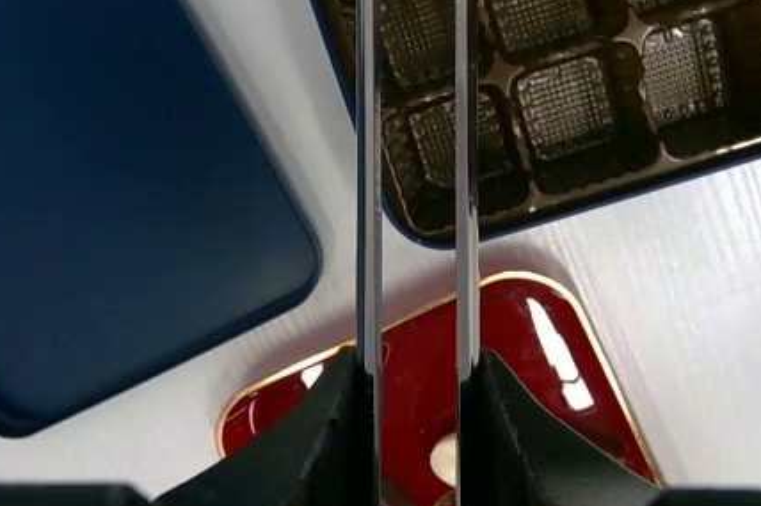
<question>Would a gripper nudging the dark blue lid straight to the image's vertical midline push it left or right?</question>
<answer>right</answer>
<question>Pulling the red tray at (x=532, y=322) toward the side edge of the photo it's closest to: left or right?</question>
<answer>right</answer>
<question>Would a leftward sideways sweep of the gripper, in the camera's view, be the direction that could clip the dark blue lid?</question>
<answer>yes</answer>
